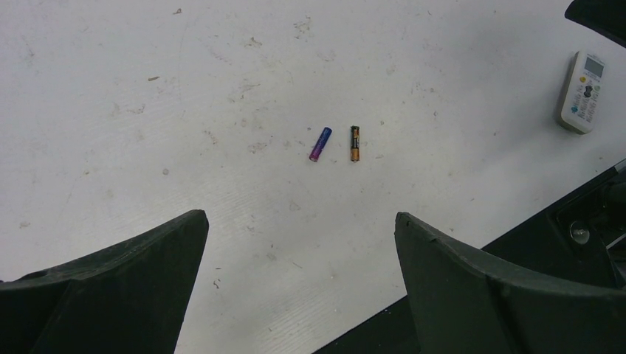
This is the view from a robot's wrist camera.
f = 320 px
the brownish-gold battery at pixel (355, 158) forward separation from the jaw tips along the tool axis: 179 mm
jaw tip to the purple-blue battery at pixel (320, 144) distance: 230 mm
the brownish-gold battery at pixel (355, 158) sideways distance from gripper: Right: 55 mm
